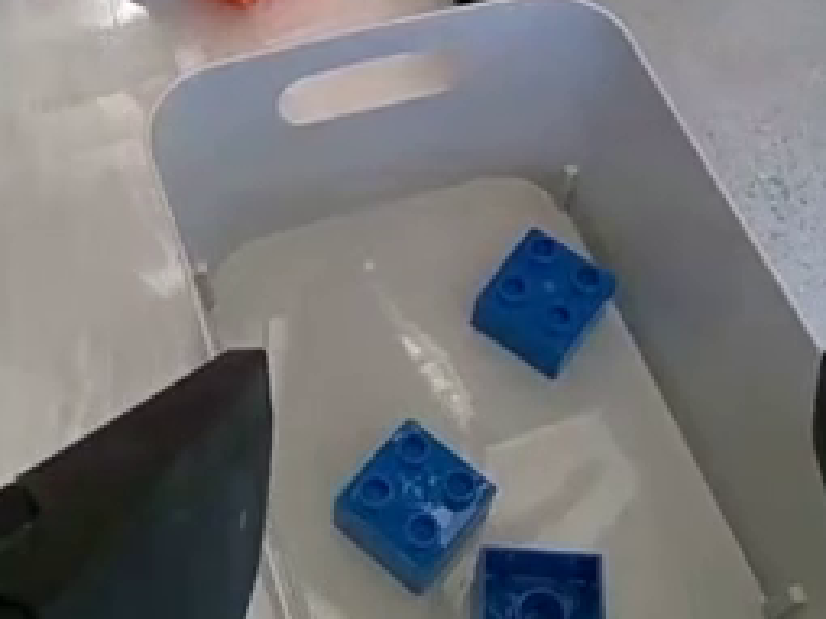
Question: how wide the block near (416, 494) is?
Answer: Around 3.3 cm across.

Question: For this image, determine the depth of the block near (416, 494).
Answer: The depth is 28.0 cm.

